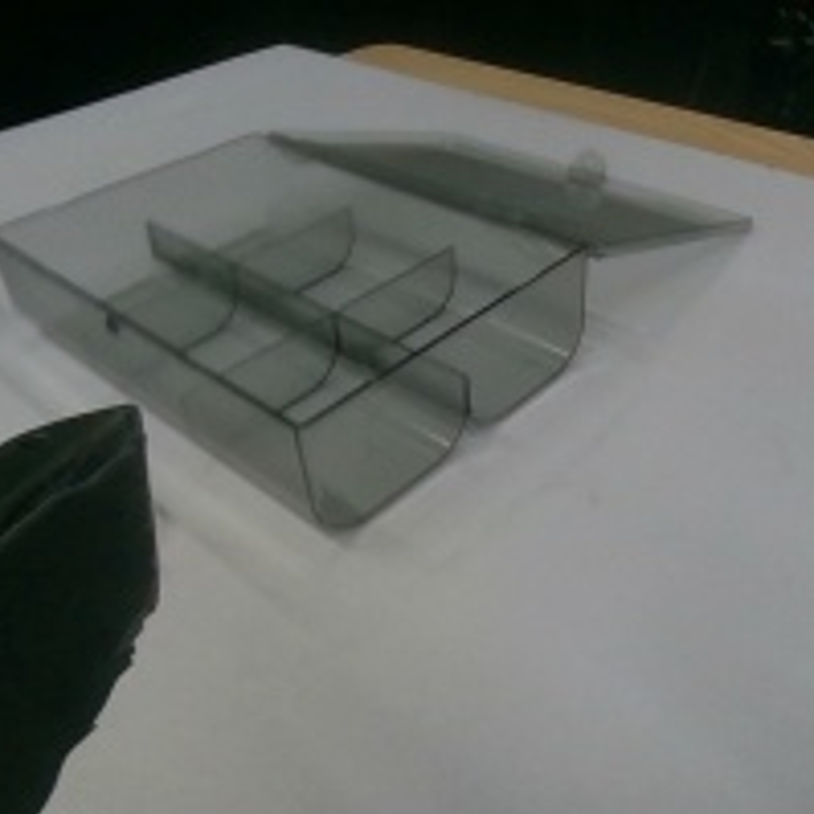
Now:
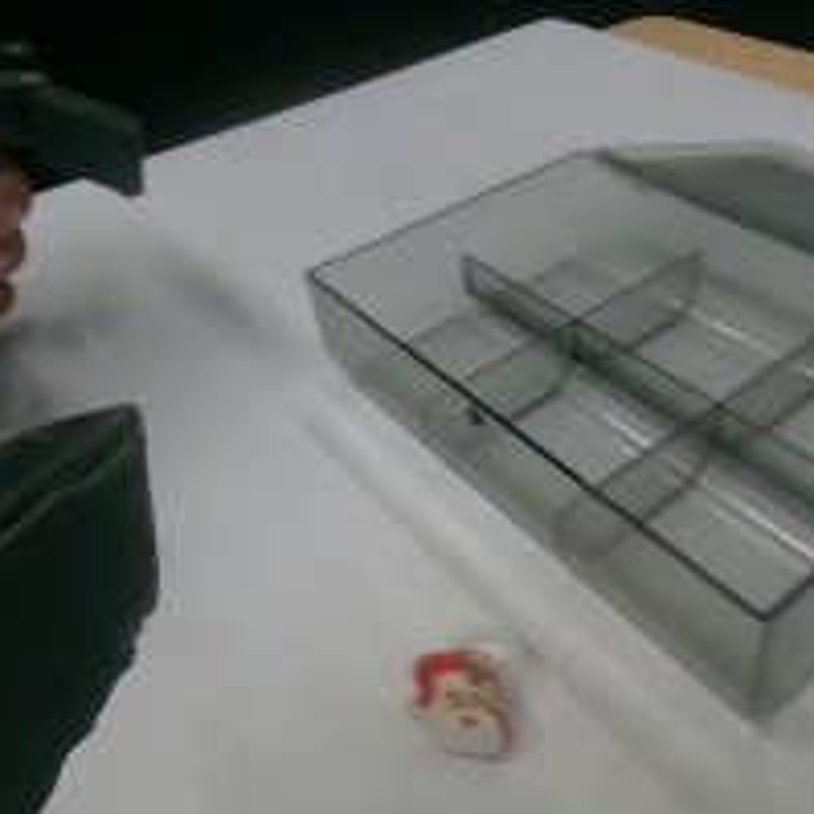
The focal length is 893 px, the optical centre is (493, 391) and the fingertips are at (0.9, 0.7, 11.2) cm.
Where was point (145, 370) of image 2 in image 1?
out of view
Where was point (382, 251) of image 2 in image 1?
[64, 216]
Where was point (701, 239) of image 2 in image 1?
[353, 200]
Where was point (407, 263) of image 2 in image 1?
[91, 229]
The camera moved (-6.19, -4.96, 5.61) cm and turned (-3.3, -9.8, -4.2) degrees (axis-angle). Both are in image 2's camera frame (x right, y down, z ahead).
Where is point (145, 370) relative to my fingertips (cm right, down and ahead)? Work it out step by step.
Same point in image 1: out of view, so can't triangulate
Depth ≈ 32.8 cm
Right of the camera = (x − centre x) × depth ÷ focal length = (145 − 493) × 32.8 ÷ 893 = -12.8 cm
Down from the camera = (y − centre y) × depth ÷ focal length = (370 − 391) × 32.8 ÷ 893 = -0.8 cm
Offset = (right, down, depth) − fingertips = (-12.8, -0.8, 32.8) − (0.9, 0.7, 11.2) = (-13.7, -1.5, 21.6) cm
Would the fingertips close on that exact spot? no
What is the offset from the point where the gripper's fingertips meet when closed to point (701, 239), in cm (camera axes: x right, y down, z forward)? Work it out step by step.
Same point in image 1: (353, 200)
Lens distortion: small
Corrected for the turn = (353, 200) rotated by (3.3, 9.8, 4.2) degrees = (522, 144)
Shift in x = 522 − 701 = -179 px
Pixels from centre = 522 − 493 = 29 px
Depth = (focal length × move right − pixels from centre × move ahead) ÷ shift = (893 × (-6.19) − 29 × 5.61) ÷ (-179) = (-5527.67 − 162.69) ÷ (-179) = -5690.36 ÷ (-179) = 31.8 cm
Right of the camera = (x − centre x) × depth ÷ focal length = (701 − 493) × 31.8 ÷ 893 = 7.4 cm
Down from the camera = (y − centre y) × depth ÷ focal length = (239 − 391) × 31.8 ÷ 893 = -5.4 cm
Offset = (right, down, depth) − fingertips = (7.4, -5.4, 31.8) − (0.9, 0.7, 11.2) = (6.5, -6.1, 20.6) cm
Would the fingertips close on that exact spot? no
